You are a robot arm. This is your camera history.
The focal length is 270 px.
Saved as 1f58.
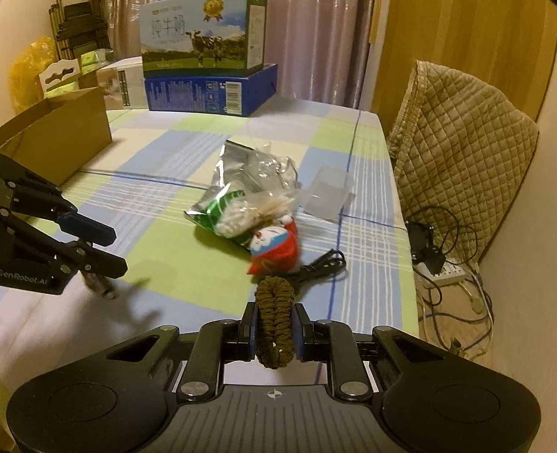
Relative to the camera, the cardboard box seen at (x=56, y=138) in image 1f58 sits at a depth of 328 millimetres.
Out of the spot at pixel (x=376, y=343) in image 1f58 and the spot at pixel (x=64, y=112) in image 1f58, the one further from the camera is the spot at pixel (x=64, y=112) in image 1f58.
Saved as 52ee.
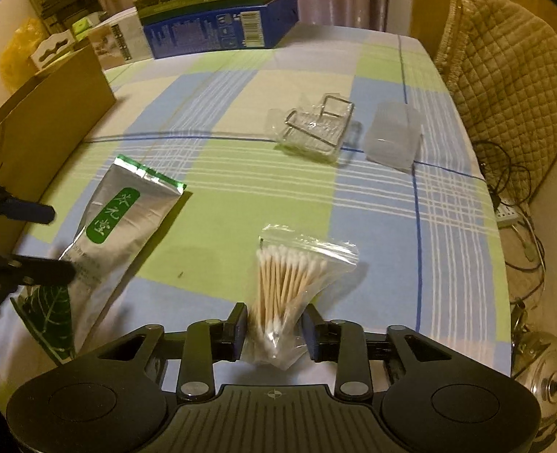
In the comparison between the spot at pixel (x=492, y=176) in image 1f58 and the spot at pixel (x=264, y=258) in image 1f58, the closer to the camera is the spot at pixel (x=264, y=258) in image 1f58.
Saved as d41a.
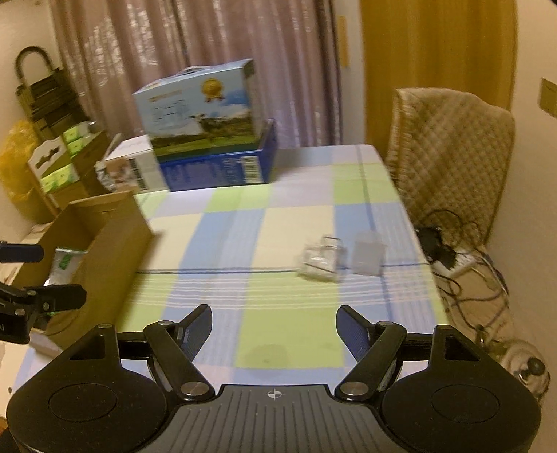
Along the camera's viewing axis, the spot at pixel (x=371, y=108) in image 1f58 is 663 millimetres out.
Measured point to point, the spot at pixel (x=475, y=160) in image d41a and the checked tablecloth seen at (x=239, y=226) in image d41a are 724 millimetres apart.
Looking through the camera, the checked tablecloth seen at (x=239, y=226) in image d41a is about 559 millimetres away.
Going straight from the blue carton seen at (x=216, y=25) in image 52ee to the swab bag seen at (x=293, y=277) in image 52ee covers 497 millimetres.
